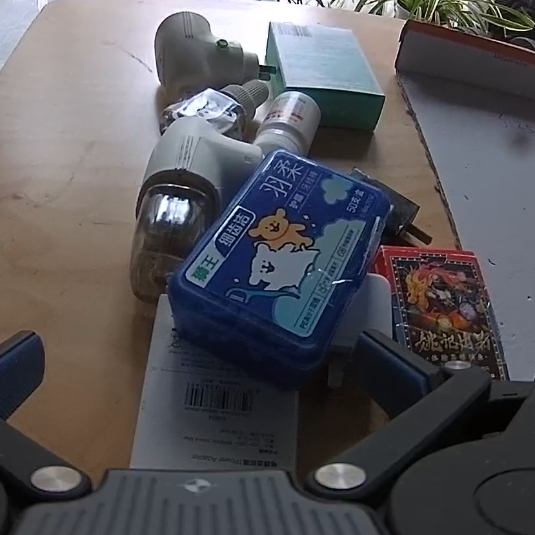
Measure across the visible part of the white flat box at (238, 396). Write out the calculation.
True size ≈ 5.9 cm
Endpoints: (143, 381), (298, 406)
Apparent size = √((298 - 143)² + (406 - 381)²) = 157 px
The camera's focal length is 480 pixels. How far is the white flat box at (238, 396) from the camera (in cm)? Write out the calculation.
Distance from the camera = focal length × true size / apparent size = 480 × 5.9 / 157 = 18.0 cm
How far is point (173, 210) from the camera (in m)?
0.202
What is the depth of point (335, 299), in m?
0.160
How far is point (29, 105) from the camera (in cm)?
32.4
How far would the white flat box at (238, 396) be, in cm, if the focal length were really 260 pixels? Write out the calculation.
Distance from the camera = focal length × true size / apparent size = 260 × 5.9 / 157 = 9.8 cm
